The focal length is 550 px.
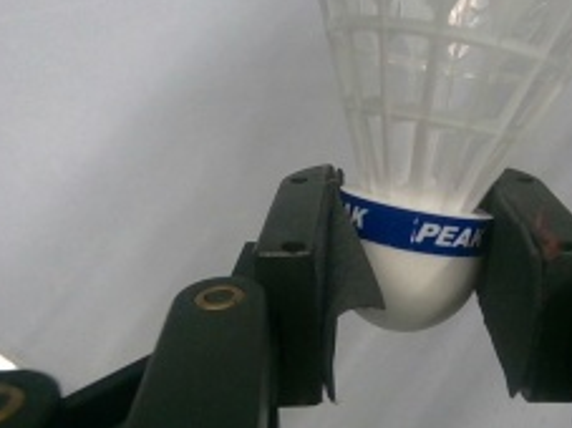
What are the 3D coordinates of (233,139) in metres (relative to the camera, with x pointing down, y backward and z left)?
(-0.021, -0.165, 0.015)

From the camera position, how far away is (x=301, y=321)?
3.23 inches

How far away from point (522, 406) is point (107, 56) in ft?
0.515

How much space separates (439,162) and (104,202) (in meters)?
0.106

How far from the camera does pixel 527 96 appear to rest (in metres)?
0.084

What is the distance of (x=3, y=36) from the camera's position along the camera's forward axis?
0.179 m

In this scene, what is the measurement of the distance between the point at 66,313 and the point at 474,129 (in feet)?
0.398

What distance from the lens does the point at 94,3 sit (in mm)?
179

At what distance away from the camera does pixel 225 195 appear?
162 mm

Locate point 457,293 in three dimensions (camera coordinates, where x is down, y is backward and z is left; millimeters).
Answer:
(15, -96, -31)

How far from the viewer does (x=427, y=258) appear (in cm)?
9.3

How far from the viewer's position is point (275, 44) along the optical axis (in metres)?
0.171

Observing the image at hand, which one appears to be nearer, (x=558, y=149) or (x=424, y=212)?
(x=424, y=212)

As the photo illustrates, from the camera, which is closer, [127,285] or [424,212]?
[424,212]

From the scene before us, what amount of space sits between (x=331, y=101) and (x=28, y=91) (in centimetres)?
8.7

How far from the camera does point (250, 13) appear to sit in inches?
6.85
